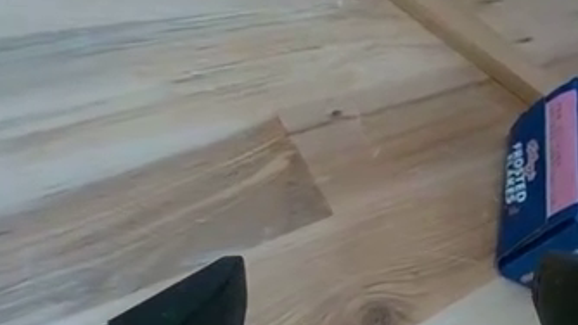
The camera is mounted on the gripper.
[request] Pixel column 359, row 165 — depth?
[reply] Close to 8 inches.
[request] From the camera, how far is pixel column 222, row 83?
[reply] I'd estimate 8 inches.
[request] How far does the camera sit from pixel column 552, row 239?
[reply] I'd say 7 inches.
